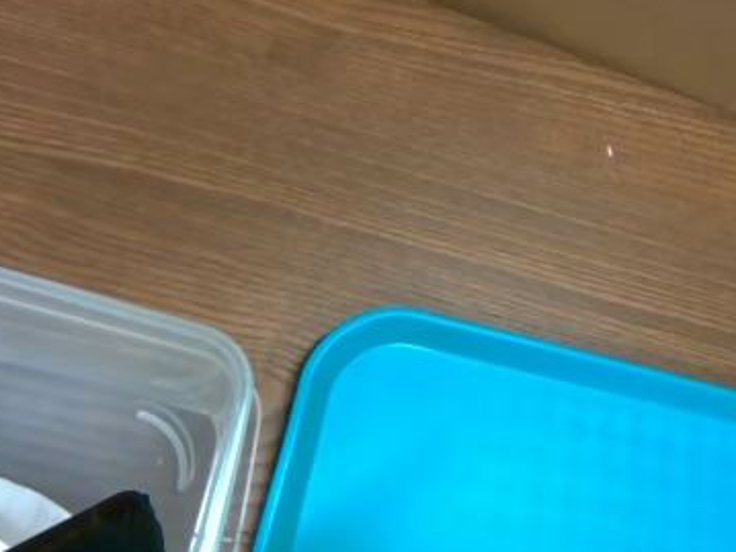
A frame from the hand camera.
(1) Please estimate how far the surface at (169, 138) lies from the surface at (390, 282). Answer in millimetres.
Solution: 133 millimeters
(2) how far away is the surface at (80, 249) from the surface at (39, 66)
Answer in millimetres.
Solution: 101 millimeters
(3) What's the z-distance of the surface at (140, 5) from the camera (millimetres)?
Solution: 385 millimeters
(4) How far away does the surface at (80, 249) sit from the point where this was shot (millimetres)?
Solution: 335 millimeters
(5) I'd like the distance from the camera to the surface at (326, 308). Answer in millimetres.
Solution: 341 millimeters
(6) Please tell me the depth of the surface at (337, 185) as seen from the camera. Answer in millimetres.
Solution: 365 millimeters
